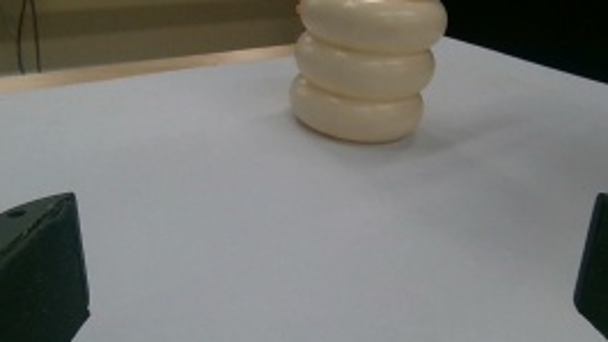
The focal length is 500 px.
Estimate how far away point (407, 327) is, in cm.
20.3
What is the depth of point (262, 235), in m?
0.249
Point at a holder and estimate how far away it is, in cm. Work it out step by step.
Pixel: (368, 60)
Edge pixels: (295, 55), (434, 67)
Apparent size = √((434 - 295)² + (67 - 55)²) = 140 px
Real size ≈ 9.7 cm
Depth = focal length · real size / apparent size = 500 · 9.7 / 140 = 34.6 cm
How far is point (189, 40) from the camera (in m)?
1.735
